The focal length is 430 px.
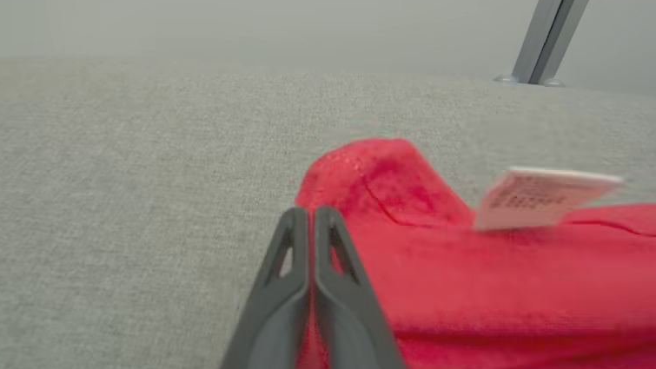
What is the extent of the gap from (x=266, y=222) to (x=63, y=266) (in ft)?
0.273

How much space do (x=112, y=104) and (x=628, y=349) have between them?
29.4cm

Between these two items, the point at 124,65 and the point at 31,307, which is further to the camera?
the point at 124,65

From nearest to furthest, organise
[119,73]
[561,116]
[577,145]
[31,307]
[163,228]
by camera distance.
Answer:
[31,307], [163,228], [577,145], [561,116], [119,73]

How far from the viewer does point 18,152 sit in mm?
227

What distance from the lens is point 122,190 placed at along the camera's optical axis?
20.3 centimetres

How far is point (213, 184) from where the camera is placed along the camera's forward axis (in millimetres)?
208

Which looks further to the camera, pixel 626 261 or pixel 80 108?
pixel 80 108

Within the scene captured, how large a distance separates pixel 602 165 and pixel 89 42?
69.9 centimetres

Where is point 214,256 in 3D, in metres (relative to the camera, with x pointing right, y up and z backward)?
(-0.047, -0.030, -0.174)

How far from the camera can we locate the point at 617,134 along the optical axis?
0.866 feet

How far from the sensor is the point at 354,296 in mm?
77

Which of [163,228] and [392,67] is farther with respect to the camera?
[392,67]

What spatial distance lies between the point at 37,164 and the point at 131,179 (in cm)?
5.6

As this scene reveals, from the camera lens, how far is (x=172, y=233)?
7.16 inches

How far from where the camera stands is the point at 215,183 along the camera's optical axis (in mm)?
209

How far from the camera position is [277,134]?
0.246m

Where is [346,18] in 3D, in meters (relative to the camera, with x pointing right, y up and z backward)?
(0.025, 0.228, -0.589)

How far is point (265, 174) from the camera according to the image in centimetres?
21.6

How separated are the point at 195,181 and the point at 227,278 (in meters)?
0.065

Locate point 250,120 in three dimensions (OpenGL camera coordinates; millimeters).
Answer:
(-47, 39, -259)

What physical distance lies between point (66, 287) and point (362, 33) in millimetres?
528

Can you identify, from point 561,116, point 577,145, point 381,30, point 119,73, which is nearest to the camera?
point 577,145
